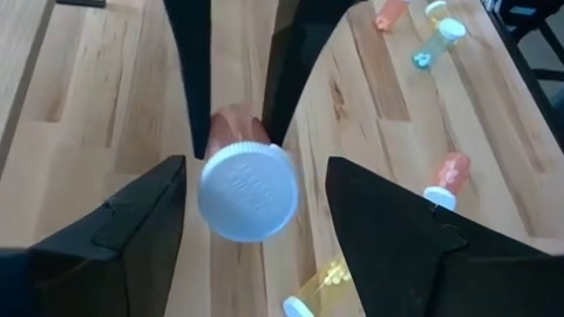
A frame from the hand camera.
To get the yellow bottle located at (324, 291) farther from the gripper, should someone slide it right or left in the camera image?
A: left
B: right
B: right

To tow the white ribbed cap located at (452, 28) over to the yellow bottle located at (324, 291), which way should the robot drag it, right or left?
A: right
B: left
B: left

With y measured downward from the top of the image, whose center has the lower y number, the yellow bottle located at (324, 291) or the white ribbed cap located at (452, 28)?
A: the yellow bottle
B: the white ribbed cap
B: the white ribbed cap

